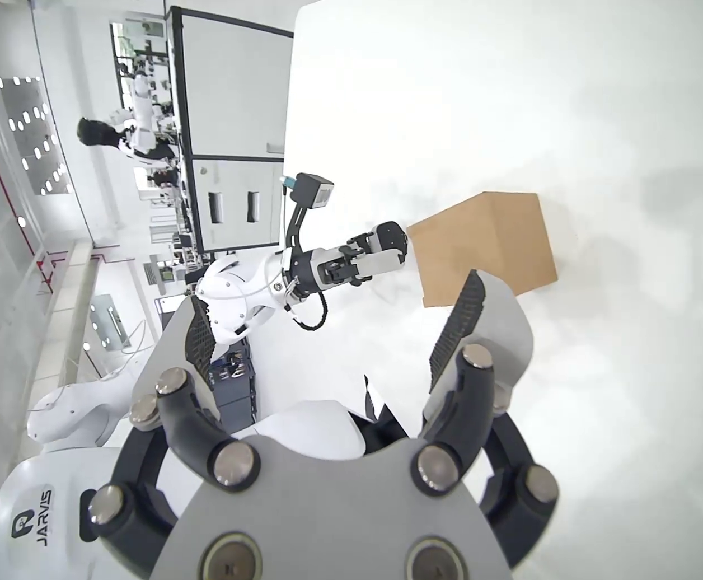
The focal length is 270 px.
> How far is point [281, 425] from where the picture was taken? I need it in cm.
55.0 centimetres
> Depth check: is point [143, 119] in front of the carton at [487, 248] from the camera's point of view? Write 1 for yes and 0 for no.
0
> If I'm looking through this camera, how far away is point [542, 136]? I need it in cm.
22.1 centimetres
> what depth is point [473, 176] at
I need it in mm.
281 millimetres
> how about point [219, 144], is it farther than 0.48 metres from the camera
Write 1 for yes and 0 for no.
1
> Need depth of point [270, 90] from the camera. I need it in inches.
30.5 inches
